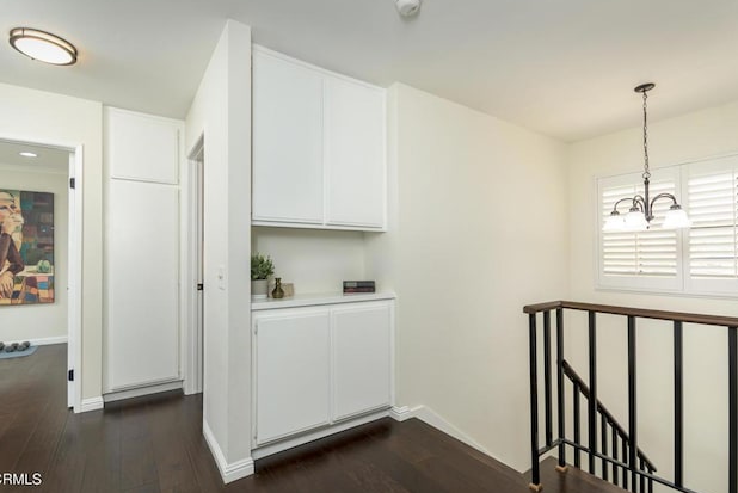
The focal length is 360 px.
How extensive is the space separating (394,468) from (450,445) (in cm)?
44

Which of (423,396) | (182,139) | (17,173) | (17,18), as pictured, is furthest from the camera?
(17,173)

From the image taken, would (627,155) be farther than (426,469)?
Yes

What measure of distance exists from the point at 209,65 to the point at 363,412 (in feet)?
8.44

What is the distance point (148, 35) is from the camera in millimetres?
2091

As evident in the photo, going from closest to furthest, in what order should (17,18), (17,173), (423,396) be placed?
(17,18) < (423,396) < (17,173)

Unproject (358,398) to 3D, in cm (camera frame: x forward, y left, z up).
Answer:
(253, 7, -106)

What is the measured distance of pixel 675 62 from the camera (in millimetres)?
2484

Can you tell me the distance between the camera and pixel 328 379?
94.7 inches

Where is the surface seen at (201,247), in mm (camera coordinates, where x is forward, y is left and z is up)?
(3358, 1543, -11)

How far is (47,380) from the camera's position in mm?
3611

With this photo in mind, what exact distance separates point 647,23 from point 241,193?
2.51 m

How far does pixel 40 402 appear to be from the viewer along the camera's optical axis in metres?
3.02

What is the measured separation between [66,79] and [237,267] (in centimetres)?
197

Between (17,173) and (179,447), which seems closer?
(179,447)

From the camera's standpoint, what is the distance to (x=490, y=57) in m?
2.43

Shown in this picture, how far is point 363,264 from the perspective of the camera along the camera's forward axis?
10.1ft

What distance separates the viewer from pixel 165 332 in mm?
3225

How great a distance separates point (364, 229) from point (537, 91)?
1.81 meters

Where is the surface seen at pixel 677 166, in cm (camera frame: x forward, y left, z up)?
(347, -298, 77)

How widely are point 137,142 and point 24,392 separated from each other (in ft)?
8.05

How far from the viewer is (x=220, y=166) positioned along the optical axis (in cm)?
216

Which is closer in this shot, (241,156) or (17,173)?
(241,156)
